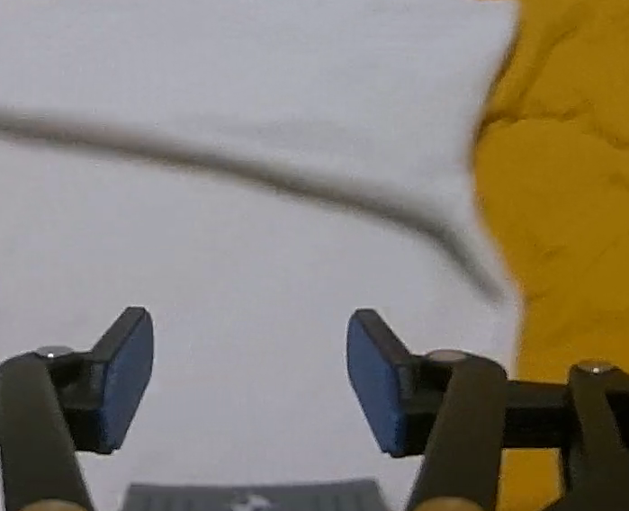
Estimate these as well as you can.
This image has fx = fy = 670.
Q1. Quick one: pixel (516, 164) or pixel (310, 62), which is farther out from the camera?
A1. pixel (310, 62)

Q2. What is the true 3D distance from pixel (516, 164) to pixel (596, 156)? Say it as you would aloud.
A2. five centimetres

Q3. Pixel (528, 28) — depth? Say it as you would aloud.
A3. forty-two centimetres

